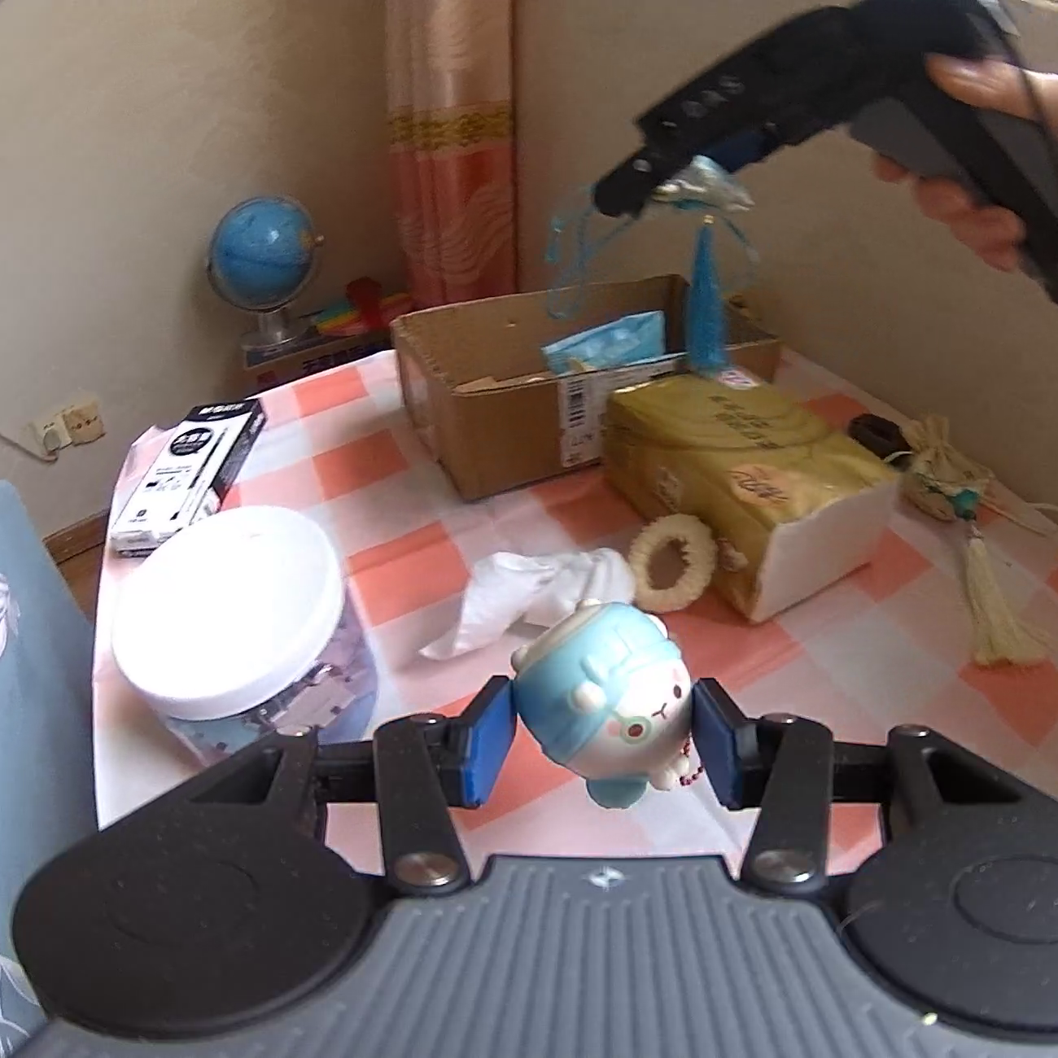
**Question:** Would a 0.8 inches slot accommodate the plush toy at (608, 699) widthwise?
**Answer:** no

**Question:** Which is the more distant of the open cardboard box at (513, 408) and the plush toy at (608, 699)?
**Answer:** the open cardboard box

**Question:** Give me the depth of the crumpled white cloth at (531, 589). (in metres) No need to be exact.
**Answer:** ~0.25 metres

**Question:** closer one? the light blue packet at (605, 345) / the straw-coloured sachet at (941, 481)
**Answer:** the straw-coloured sachet

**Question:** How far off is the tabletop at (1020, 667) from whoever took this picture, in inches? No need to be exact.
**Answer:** ~10 inches

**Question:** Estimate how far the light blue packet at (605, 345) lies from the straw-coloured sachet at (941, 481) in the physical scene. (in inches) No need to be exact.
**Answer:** ~9 inches

